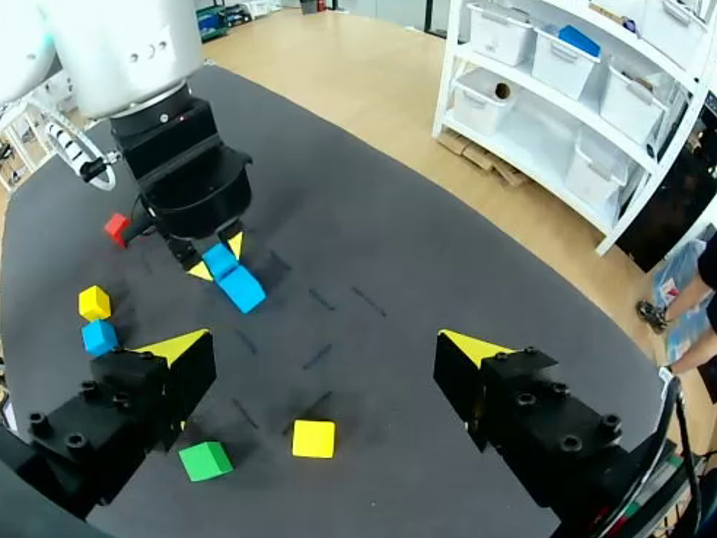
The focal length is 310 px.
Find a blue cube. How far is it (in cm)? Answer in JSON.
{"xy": [241, 285], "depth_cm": 28.2}
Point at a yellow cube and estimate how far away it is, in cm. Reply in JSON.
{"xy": [312, 435], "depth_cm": 19.6}
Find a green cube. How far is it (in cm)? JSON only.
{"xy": [204, 462], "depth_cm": 17.7}
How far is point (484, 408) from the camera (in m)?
0.066
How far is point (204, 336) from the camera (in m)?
0.099
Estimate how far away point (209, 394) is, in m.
0.242
